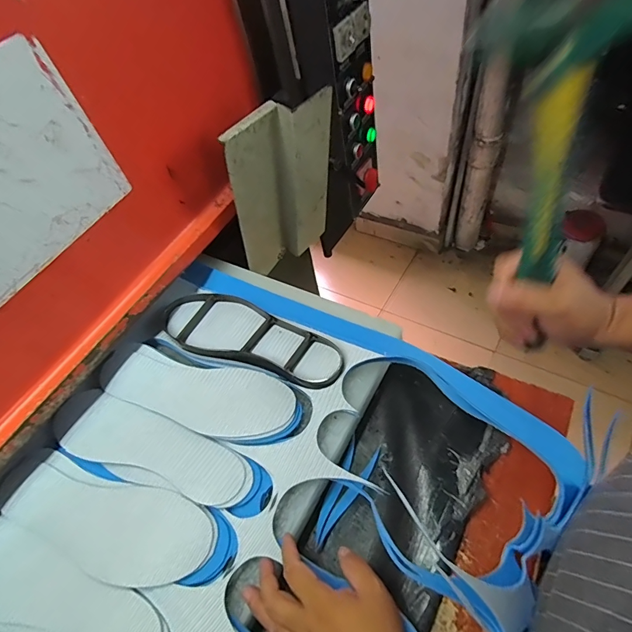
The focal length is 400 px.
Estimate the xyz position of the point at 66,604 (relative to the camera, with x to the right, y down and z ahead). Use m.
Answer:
(-0.245, 0.284, 0.394)

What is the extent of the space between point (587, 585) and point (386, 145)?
164.1 centimetres

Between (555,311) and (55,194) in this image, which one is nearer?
(555,311)

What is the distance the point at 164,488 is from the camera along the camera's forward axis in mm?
444

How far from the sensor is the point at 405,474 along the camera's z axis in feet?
1.509

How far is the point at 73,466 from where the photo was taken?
0.473 metres

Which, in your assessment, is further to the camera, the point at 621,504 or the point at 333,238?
the point at 333,238

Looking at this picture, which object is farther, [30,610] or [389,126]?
[389,126]

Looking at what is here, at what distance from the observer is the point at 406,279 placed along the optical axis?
1.914m

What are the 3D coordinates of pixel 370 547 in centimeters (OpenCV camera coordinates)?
(5.7, 24.6, 42.7)

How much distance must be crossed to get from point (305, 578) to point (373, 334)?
278 mm

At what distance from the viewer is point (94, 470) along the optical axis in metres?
0.469

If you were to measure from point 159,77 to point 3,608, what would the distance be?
585 millimetres

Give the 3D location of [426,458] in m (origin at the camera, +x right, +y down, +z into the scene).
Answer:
(0.127, 0.163, 0.460)

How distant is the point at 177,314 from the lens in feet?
1.918

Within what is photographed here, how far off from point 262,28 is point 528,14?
989 mm

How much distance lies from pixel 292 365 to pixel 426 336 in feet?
4.380

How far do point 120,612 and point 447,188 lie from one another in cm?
169.1

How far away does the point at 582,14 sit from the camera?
1153 millimetres

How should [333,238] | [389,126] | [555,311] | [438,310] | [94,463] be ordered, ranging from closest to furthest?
[555,311] < [94,463] < [333,238] < [389,126] < [438,310]

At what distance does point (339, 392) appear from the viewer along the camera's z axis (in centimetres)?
48.1

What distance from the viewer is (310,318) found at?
0.546m

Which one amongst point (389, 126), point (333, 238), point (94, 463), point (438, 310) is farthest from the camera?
point (438, 310)
